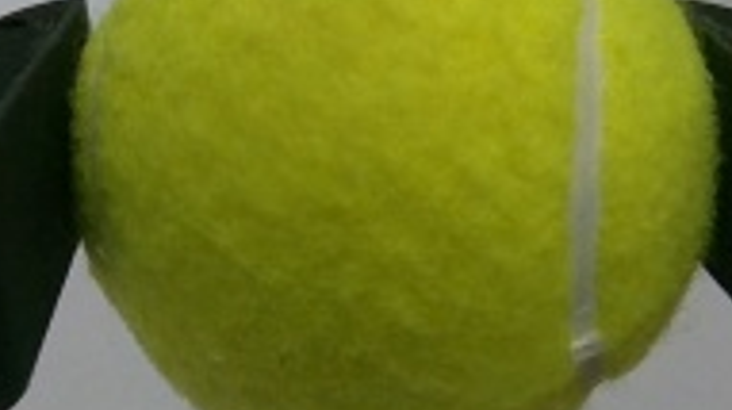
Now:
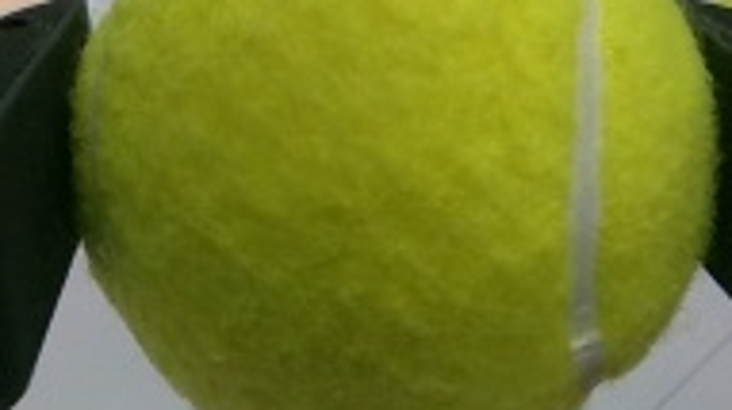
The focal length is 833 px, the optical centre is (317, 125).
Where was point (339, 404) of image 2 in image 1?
on the gripper
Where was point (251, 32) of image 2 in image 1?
moved
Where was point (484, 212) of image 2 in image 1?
moved
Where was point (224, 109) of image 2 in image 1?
moved
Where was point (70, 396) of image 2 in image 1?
out of view
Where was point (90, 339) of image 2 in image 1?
out of view
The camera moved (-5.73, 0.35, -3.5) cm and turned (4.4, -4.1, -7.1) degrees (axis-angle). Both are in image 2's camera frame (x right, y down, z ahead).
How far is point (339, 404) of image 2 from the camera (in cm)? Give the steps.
Same point in image 1: it moves with the camera, so can't triangulate
Depth by eye ≈ 7.7 cm
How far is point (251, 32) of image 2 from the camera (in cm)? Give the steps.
Same point in image 1: it moved, so can't triangulate
Depth by eye ≈ 7.4 cm
